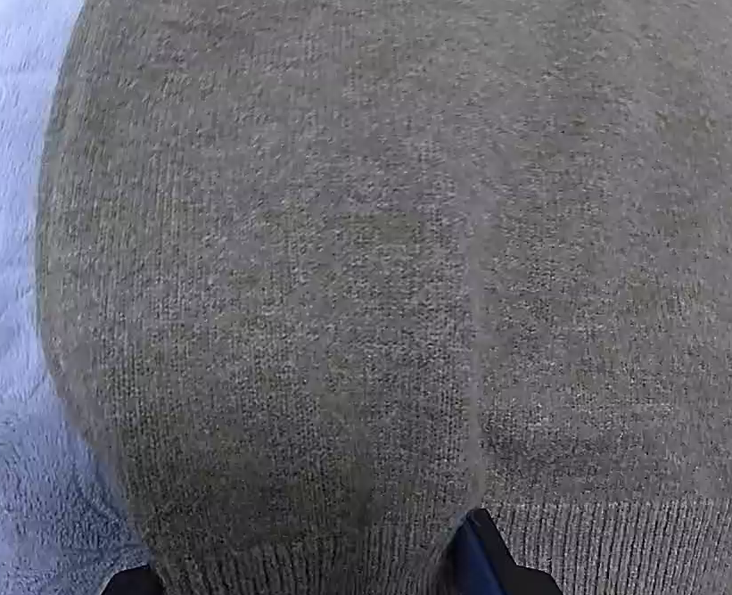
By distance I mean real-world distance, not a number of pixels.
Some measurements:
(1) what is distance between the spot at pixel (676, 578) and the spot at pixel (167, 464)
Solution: 108 millimetres
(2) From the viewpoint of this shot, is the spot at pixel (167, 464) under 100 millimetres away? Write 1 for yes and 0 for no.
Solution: 1
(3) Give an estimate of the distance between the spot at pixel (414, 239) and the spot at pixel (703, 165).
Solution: 81 millimetres
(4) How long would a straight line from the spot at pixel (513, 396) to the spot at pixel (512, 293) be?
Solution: 19 millimetres
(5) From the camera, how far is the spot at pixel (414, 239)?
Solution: 98 millimetres
